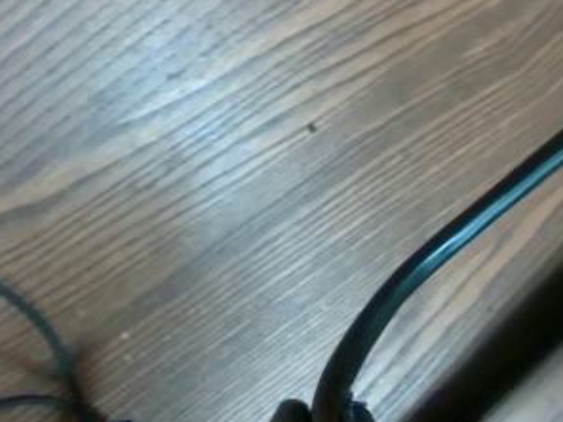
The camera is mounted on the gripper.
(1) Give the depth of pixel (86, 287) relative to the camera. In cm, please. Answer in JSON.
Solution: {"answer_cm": 29.6}
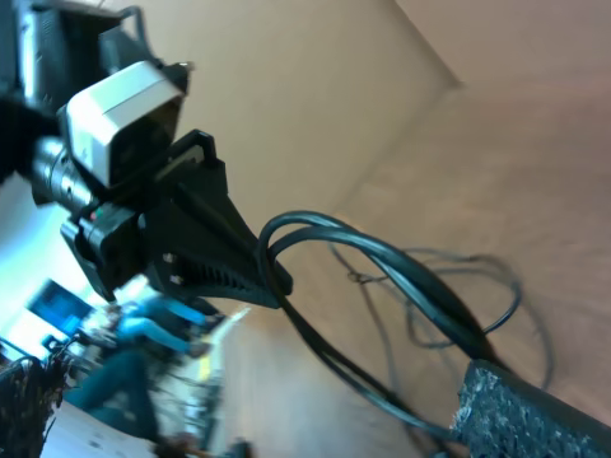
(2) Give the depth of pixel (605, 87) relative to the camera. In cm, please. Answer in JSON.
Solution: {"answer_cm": 58.0}
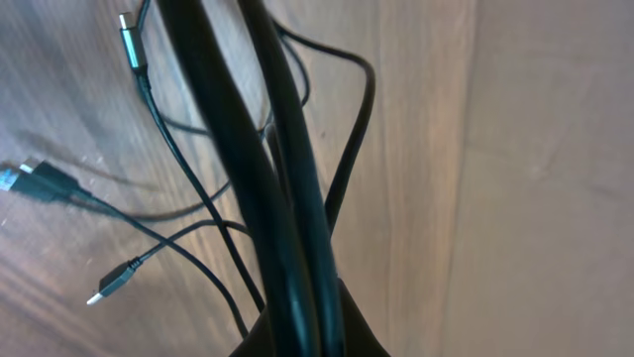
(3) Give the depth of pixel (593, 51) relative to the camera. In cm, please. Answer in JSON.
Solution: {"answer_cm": 33.4}
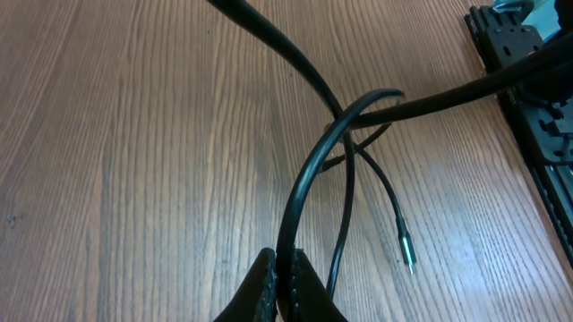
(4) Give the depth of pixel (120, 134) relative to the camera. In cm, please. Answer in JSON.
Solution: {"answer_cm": 33.9}
